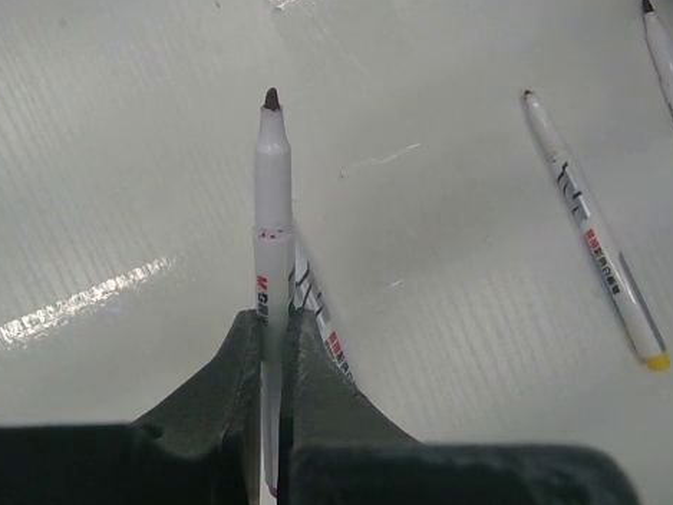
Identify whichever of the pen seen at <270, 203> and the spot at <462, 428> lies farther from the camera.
the spot at <462, 428>

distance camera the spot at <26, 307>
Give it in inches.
8.4 inches

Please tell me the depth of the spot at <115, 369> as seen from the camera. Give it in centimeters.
21.8 centimeters

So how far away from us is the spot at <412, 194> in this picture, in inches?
9.0 inches

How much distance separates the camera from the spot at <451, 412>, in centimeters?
23.8 centimeters

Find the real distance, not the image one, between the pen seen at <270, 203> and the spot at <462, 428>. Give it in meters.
0.159 meters

